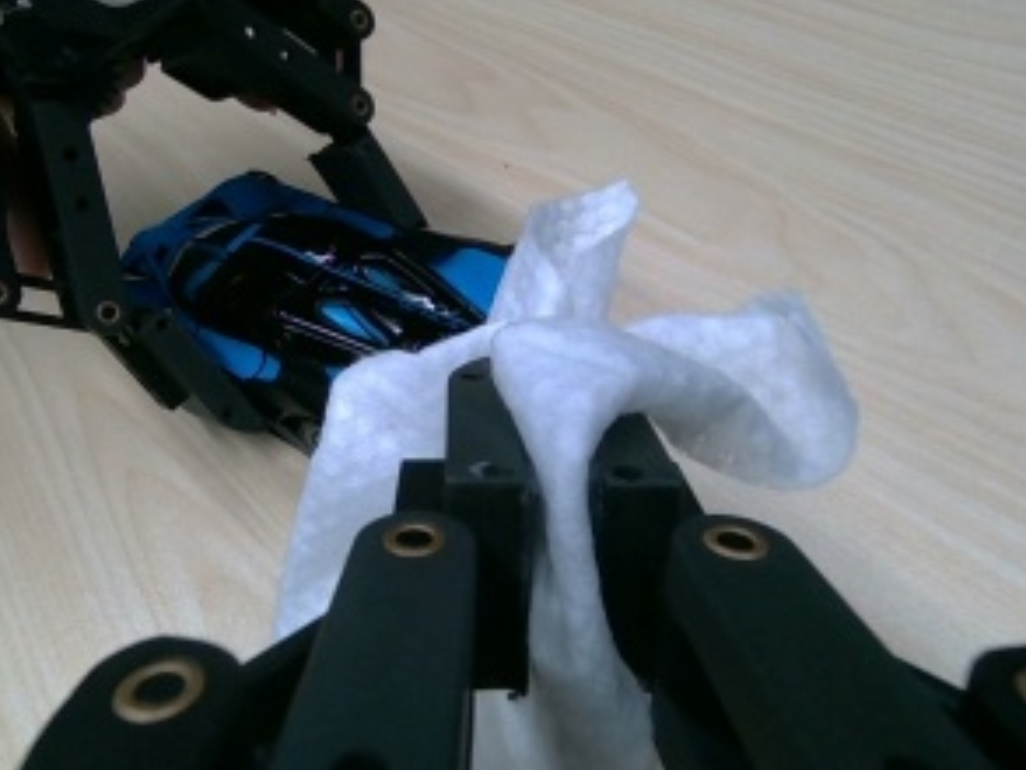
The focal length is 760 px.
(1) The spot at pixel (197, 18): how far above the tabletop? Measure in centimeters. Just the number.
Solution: 8.7
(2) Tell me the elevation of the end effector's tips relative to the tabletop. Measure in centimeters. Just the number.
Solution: 6.5
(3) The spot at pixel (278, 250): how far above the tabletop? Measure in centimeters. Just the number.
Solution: 3.1
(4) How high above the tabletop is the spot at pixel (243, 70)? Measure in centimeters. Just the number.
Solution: 7.1
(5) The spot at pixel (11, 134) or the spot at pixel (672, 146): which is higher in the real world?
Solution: spot at pixel (11, 134)
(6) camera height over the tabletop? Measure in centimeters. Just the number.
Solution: 15.4
